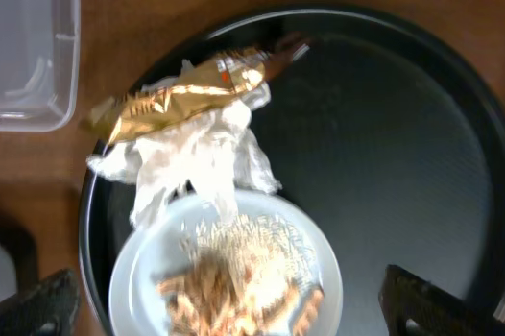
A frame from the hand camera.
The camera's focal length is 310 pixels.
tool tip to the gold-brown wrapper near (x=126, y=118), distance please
5.4 in
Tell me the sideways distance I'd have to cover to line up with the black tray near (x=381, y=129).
right by 4.9 in
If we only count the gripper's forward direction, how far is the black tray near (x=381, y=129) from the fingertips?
7.1 in
